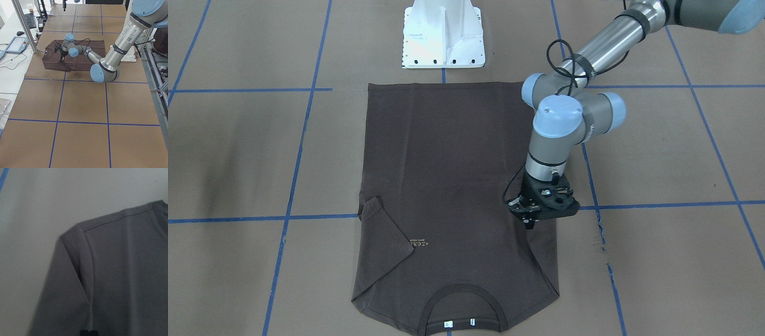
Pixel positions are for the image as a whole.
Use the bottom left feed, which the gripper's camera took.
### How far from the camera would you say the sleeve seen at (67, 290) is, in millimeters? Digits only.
220

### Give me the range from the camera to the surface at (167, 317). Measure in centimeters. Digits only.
21.8

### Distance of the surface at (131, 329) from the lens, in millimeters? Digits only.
208

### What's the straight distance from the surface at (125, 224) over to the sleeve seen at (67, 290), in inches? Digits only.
5.6

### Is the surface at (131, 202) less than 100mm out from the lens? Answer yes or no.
No.

